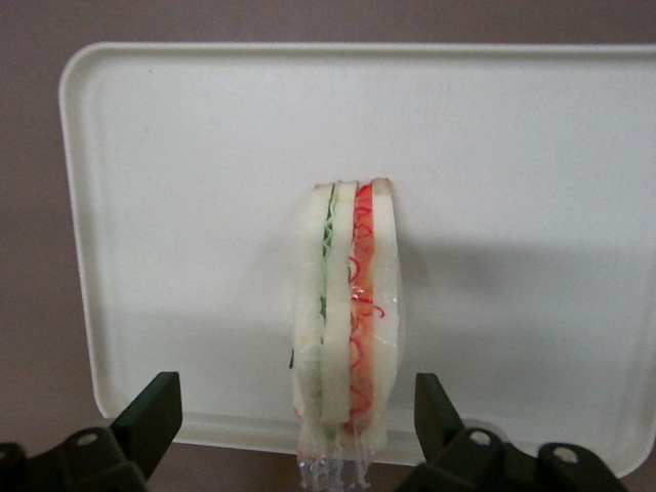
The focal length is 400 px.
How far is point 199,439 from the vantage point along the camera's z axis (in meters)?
0.29

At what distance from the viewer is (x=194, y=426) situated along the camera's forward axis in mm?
292

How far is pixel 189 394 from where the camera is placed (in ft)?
0.94

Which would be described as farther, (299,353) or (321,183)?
(321,183)

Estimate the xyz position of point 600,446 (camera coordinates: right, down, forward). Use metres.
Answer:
(0.179, 0.130, 0.264)

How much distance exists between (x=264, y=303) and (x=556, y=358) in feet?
0.63

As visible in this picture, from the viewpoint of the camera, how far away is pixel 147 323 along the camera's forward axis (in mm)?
278

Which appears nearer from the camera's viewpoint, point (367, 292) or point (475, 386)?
point (367, 292)

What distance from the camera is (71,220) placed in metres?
0.27

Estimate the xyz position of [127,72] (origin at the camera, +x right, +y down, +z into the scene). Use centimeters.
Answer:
(-12.4, -10.9, 24.0)

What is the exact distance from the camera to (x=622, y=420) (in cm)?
25.8

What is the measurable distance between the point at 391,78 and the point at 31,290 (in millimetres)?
286

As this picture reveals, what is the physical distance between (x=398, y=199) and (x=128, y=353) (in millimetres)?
218

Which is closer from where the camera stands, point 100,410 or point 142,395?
point 142,395

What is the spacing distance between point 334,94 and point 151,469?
0.660 feet

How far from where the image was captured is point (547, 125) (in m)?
0.22

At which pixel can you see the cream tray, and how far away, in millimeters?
(185, 205), 255 millimeters

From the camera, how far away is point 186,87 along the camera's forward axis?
0.24 metres

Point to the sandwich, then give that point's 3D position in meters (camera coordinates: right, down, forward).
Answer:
[346, 308], at (0.008, 0.027, 0.187)
